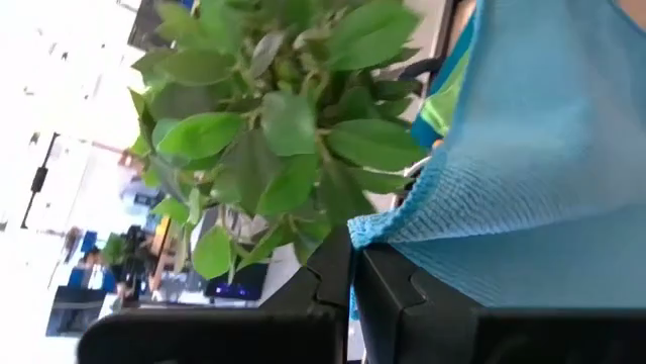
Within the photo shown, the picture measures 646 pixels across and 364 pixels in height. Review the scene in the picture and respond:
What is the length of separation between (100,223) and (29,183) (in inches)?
25.49

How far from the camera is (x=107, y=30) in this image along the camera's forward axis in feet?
9.678

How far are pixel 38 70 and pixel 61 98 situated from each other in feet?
0.864

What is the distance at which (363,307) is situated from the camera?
8.6 centimetres

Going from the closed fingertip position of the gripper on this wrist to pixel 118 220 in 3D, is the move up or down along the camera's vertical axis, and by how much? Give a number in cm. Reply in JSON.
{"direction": "down", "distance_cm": 33.3}

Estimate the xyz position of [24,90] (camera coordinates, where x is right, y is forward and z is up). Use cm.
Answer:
(-257.6, 277.1, 80.8)

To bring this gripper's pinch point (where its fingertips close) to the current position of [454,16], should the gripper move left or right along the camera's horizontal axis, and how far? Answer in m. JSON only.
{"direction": "right", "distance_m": 0.240}

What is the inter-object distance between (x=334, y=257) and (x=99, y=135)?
12.117 ft

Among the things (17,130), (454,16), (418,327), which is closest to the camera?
(418,327)

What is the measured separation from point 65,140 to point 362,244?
374.5 cm

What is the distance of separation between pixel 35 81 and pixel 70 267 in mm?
1675

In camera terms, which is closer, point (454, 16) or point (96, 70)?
point (454, 16)

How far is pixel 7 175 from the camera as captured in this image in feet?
9.140

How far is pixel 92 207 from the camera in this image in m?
3.083

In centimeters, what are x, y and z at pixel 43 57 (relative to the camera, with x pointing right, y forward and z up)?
(-243.7, 279.8, 110.5)

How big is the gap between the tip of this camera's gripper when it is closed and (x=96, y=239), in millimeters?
3739

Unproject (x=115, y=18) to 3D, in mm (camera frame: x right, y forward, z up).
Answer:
(-1922, 2958, 1520)

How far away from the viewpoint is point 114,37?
2.982 m

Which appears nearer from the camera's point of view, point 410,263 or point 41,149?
point 410,263

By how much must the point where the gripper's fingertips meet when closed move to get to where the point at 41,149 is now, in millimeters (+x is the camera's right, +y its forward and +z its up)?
(-2538, 2770, 338)

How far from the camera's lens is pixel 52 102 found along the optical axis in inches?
112.93

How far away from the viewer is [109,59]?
9.820 ft

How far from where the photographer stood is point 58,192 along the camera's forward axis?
2.960 m

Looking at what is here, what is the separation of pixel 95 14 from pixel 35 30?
0.476 m

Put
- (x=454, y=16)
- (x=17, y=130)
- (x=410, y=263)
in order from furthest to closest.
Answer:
(x=17, y=130) → (x=454, y=16) → (x=410, y=263)

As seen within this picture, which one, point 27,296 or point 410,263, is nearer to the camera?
point 410,263

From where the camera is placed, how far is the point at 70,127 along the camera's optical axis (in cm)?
294.7
